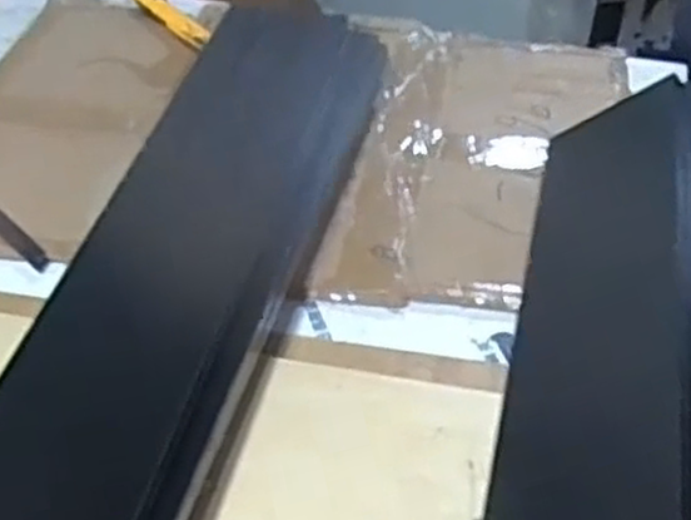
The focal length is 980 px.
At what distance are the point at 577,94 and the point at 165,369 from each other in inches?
20.41

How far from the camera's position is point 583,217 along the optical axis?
0.713 m

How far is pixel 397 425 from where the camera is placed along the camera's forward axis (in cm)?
65.4

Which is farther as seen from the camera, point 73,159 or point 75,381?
point 73,159

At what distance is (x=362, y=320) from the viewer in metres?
0.746

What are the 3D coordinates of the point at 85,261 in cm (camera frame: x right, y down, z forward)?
(-17.9, 0.1, 68.6)

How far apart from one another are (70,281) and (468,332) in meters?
0.288

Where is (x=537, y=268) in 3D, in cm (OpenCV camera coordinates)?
(13.7, 0.6, 69.5)

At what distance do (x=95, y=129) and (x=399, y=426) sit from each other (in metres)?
0.461

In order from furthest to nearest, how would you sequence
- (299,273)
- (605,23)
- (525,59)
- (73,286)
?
(605,23), (525,59), (299,273), (73,286)

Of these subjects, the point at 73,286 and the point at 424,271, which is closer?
the point at 73,286

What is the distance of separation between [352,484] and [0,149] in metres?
0.487

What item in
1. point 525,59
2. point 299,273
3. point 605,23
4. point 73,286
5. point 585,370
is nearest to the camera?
point 585,370

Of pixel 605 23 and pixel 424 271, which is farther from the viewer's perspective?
pixel 605 23

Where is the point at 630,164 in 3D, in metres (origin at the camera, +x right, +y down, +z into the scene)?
(0.214, -0.072, 0.731)

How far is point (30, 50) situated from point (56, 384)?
548 millimetres

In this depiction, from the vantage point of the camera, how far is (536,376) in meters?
0.605

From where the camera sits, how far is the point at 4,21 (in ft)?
3.538

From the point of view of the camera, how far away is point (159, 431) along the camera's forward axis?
0.585 m

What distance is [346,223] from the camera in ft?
2.670

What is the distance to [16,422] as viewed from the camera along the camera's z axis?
1.911ft

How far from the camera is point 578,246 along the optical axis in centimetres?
69.6

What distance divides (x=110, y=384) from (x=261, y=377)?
0.115 metres
